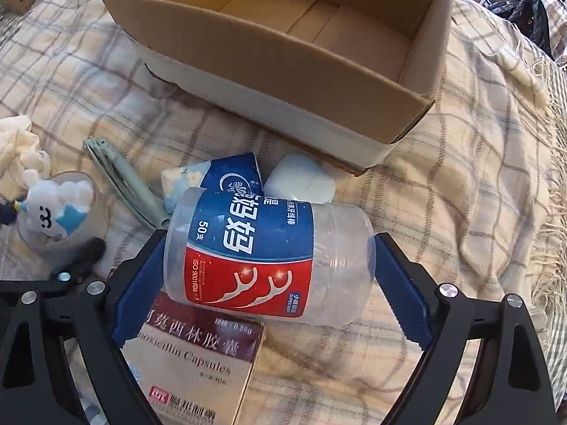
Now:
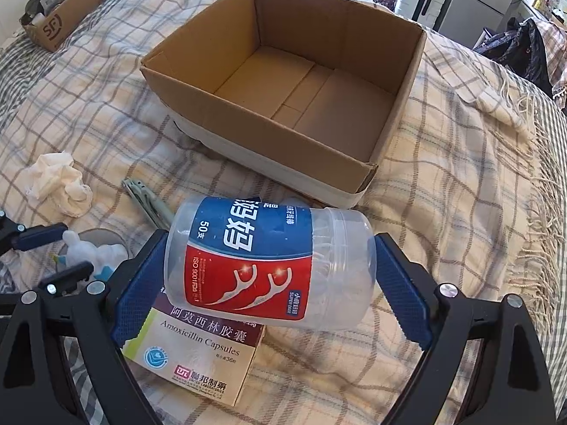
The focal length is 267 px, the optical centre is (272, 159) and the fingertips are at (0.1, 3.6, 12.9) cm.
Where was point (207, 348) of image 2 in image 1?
[190, 365]
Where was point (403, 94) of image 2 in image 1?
[431, 29]
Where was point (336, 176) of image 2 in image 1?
[371, 117]
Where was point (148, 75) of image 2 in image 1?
[110, 2]
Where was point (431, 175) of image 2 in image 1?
[458, 131]
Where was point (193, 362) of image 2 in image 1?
[173, 383]
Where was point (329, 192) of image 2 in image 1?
[354, 141]
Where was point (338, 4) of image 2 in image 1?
out of view
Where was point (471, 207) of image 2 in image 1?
[497, 171]
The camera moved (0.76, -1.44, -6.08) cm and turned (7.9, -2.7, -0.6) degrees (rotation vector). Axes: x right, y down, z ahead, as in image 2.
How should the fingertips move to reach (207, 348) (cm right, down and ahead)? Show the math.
In image 1: (190, 365)
Lens distortion: significant, but it mostly cancels in the depth
Without the rotation = (190, 365) rotated by (-7.9, 2.7, 0.6) degrees = (191, 426)
Shift in y = 426 - 348 = 78 px
Pixels from centre = 426 - 159 = 267 px
Depth = (focal length * move down - pixels from centre * move ahead) / shift = (267 * (-1.44) - 267 * (-6.08)) / 78 = (-384.48 - (-1623.36)) / 78 = 1238.88 / 78 = 15.9 cm
Right of the camera ≈ -4.9 cm
Down from the camera ≈ 14.1 cm
From the fingertips = (right, down, depth) - fingertips = (-4.9, 14.1, 15.9) - (0.1, 3.6, 12.9) = (-5.0, 10.5, 3.0) cm
Between the fingers? no
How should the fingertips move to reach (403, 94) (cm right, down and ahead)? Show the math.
In image 1: (431, 29)
Lens distortion: too large to triangulate
Estimated depth ≈ 18.8 cm
Right of the camera ≈ 10.3 cm
Down from the camera ≈ -5.1 cm
From the fingertips = (right, down, depth) - fingertips = (10.3, -5.1, 18.8) - (0.1, 3.6, 12.9) = (10.2, -8.7, 5.9) cm
Between the fingers? no
